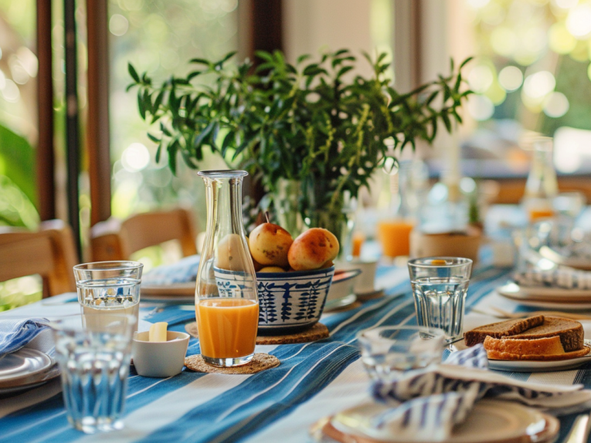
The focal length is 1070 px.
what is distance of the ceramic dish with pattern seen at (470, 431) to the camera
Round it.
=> 101 cm
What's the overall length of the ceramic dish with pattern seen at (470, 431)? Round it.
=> 24 cm
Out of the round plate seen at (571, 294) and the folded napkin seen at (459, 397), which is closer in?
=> the folded napkin
